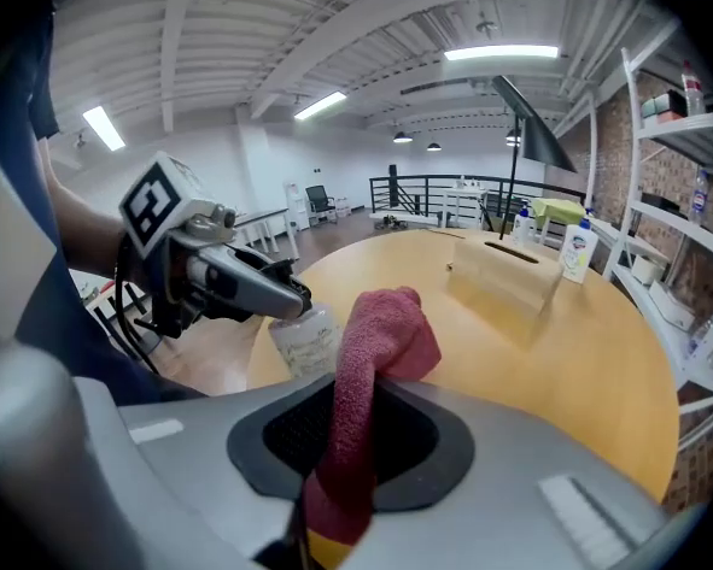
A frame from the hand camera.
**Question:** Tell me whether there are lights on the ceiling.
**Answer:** Yes, there are lit lights on the ceiling.

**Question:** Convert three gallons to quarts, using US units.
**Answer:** 12 quarts

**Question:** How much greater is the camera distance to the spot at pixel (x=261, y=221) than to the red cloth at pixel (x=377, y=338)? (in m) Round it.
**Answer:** 1.9 m

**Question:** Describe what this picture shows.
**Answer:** A wide-angle view from a gripper holding a reddish cloth near a round wooden table, with a second gripper by a translucent container in a large white-ceilinged room.

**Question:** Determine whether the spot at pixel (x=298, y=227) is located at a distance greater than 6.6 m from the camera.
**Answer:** no

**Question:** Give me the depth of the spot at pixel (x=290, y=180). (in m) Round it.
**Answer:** 3.6 m

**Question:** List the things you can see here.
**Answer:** There is a cloth, a round table, a tissue box, some bottles, a lamp, shelves, a chair and grippers.

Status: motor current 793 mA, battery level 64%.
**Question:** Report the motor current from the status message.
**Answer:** 793 mA

